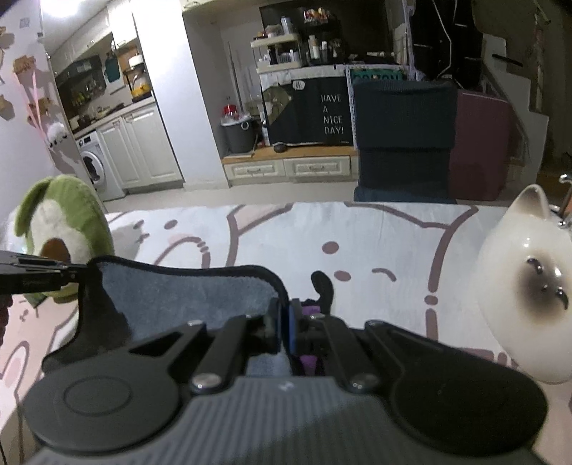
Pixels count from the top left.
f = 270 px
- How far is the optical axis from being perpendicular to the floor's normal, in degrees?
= 39
